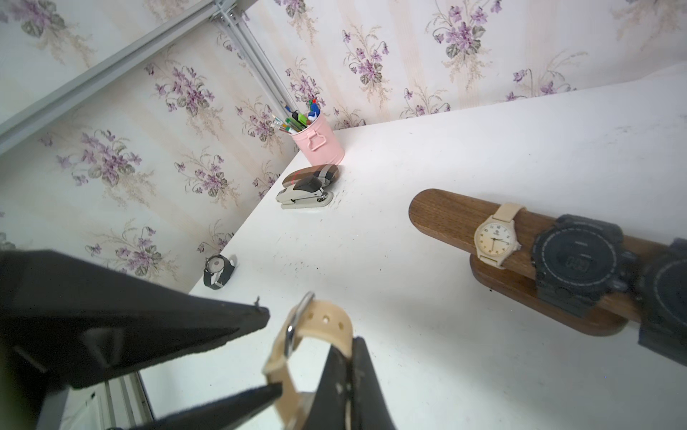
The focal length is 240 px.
**Let me know the depth of the pink pen cup at (319, 145). I need it in centimeters.**
About 55.8 centimeters from the camera.

**Between the cream watch at (496, 238) and the black watch at (217, 270), what's the distance, in centimeters?**
approx 52.6 centimeters

**If you measured from the camera, would the stand at (442, 212) or the cream watch at (496, 238) be closer?**
That would be the cream watch.

**Along the optical axis, what's the offset from the cream-strapped watch at (326, 320) to the point at (331, 190), in centimeters?**
Estimated 46.0 centimeters.

**Estimate depth: the black watch at (217, 270). I need it in centimeters.**
I'd estimate 52.5 centimeters.

**Estimate how far from the lens the point at (406, 391) is. I need it in centimeters.**
About 25.0 centimeters from the camera.

